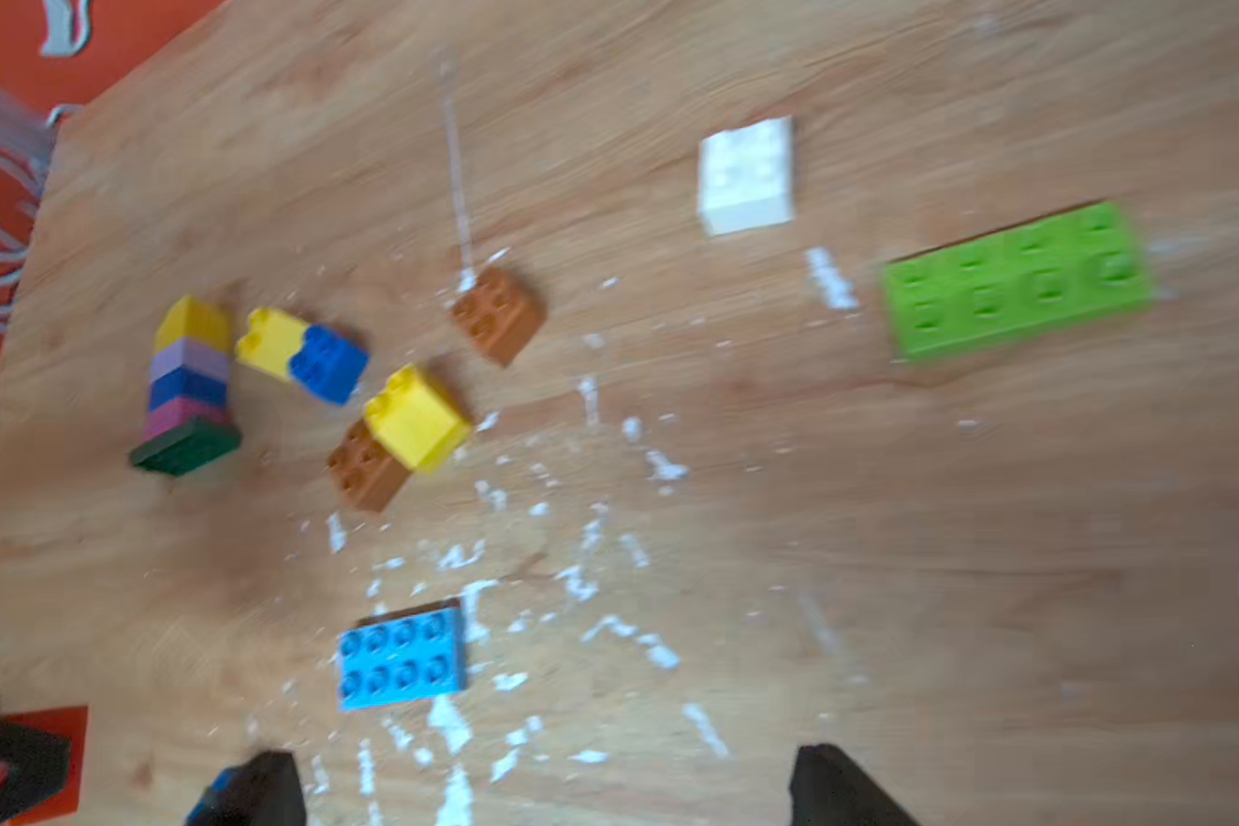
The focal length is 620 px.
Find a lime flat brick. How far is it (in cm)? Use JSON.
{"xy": [1016, 278], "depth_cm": 19.3}
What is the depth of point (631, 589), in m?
0.24
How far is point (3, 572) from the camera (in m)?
0.49
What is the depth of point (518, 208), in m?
0.32
